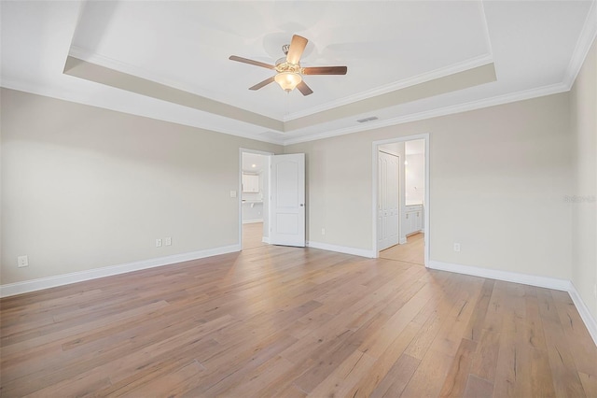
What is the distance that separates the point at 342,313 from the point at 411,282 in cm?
142

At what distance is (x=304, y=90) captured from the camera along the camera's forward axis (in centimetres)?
300

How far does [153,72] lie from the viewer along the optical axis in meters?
3.28

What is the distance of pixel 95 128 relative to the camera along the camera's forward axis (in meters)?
3.55

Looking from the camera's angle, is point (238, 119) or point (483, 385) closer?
point (483, 385)

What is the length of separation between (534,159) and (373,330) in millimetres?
3155

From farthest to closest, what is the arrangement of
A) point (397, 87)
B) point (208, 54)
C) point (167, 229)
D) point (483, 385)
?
point (167, 229), point (397, 87), point (208, 54), point (483, 385)

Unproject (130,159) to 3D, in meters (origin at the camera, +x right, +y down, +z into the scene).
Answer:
(-2.65, -0.62, 3.87)

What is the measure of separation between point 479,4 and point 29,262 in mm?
5544

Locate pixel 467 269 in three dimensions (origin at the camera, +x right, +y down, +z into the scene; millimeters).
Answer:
(2566, 1067, 3730)

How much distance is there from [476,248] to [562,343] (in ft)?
5.92

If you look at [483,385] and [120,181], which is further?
[120,181]

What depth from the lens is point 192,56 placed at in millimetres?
2914

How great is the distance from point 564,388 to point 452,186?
2.81 meters

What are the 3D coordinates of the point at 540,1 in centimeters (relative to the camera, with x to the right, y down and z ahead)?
(174, -142, 177)

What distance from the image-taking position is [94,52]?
9.18 feet

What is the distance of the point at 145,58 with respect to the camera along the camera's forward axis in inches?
116

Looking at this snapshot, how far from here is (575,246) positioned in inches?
113

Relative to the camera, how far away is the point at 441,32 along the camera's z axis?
7.98ft

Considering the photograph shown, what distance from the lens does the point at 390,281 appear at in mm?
3445

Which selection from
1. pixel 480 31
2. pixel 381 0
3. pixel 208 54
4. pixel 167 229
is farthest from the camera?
pixel 167 229

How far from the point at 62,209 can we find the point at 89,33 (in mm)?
2264

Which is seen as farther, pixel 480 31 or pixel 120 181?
pixel 120 181
